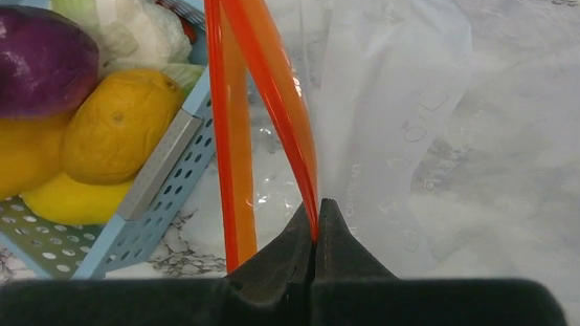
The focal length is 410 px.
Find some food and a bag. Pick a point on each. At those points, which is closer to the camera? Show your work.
Food: pixel (115, 131), depth: about 24.4 cm
Bag: pixel (475, 110), depth: about 30.9 cm
Depths: 24.4 < 30.9
Answer: food
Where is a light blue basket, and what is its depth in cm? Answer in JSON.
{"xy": [61, 252], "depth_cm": 29.2}
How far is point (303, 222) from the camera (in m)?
0.119
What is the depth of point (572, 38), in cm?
30.2
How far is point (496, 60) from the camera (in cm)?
31.1
